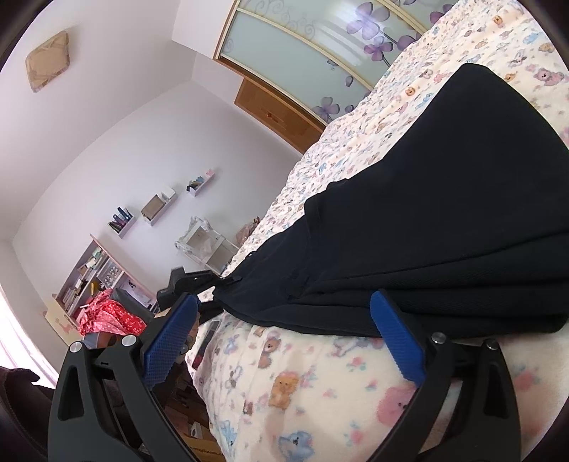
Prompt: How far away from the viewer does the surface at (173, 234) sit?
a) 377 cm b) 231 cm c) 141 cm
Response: b)

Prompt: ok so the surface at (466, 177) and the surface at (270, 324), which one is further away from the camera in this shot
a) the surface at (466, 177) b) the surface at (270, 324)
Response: b)

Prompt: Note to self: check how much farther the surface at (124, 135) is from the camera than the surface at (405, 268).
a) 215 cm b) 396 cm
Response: a)

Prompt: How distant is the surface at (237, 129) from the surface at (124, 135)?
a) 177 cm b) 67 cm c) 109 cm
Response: a)

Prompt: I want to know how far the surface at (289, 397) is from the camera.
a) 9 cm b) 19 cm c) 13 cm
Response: c)

